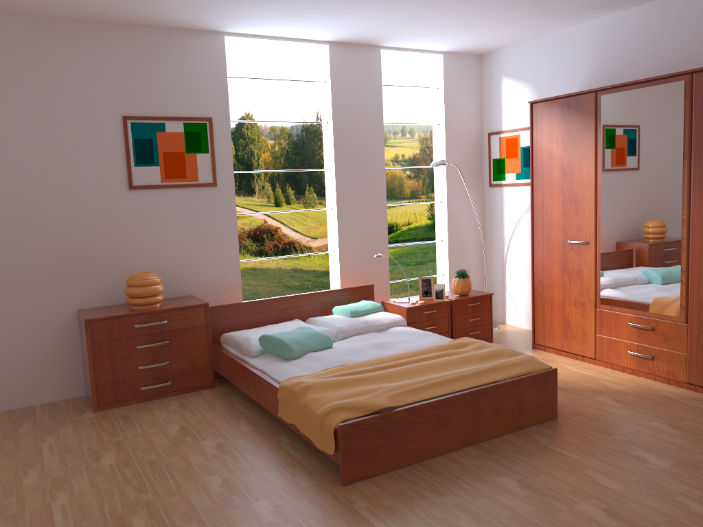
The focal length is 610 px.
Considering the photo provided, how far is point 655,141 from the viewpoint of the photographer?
12.8ft

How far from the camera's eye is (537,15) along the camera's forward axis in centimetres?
454

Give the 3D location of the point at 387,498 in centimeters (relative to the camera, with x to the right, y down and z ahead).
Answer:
(16, 104, 270)

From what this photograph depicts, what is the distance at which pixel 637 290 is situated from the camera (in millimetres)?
4123

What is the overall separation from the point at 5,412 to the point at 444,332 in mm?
3247

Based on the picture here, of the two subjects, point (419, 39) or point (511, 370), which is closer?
point (511, 370)

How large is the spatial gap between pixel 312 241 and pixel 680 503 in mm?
5305

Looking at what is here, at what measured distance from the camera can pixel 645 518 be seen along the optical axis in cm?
245

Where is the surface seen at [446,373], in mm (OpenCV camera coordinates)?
(528, 611, 3378)

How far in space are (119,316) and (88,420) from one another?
673mm

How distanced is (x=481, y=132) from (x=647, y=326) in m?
2.61

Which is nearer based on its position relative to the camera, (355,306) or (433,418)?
(433,418)

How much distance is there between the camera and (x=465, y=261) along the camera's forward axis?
5.97 m

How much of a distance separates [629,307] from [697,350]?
52 centimetres

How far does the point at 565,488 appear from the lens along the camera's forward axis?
2714mm

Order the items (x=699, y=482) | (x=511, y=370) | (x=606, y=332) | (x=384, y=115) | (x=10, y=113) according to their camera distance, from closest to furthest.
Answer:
(x=699, y=482) → (x=511, y=370) → (x=10, y=113) → (x=606, y=332) → (x=384, y=115)

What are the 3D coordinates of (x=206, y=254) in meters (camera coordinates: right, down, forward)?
(-1.11, -0.07, 4.68)

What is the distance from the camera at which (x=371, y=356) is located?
3.84 metres

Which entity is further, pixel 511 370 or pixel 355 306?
pixel 355 306

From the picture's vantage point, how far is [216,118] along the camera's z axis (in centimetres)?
463

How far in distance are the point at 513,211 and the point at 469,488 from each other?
3.43 meters

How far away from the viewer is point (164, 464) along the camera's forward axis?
10.3ft

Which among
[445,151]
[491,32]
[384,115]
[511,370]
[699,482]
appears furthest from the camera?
[384,115]
